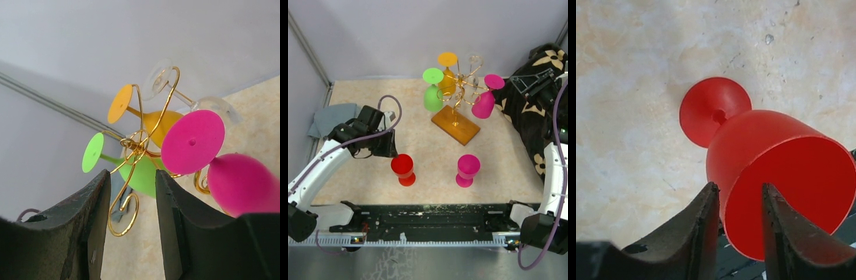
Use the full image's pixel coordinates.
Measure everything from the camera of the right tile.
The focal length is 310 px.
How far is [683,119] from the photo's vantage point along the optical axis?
12.01 inches

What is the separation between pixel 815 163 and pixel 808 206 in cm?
2.8

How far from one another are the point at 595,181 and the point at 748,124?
0.20 metres

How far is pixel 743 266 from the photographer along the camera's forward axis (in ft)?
1.27

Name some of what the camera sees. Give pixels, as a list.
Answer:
- red wine glass [782, 175]

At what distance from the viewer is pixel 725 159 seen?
16.4 cm

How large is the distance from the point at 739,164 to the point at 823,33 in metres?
0.22

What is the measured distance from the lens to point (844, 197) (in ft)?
0.59

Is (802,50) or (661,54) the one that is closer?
(661,54)

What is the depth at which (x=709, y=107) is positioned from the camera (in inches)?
12.07

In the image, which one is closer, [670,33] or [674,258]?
[674,258]

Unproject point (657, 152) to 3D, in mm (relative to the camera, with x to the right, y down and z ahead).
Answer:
(-58, 13, 313)

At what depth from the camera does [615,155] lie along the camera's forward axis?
30.3cm

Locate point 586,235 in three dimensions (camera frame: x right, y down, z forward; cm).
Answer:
(-13.4, 10.0, 32.6)

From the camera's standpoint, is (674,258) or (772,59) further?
(772,59)

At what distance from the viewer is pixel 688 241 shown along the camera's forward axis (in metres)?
0.08

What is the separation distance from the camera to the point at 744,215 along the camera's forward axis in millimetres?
183

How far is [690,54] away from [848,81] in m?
0.18
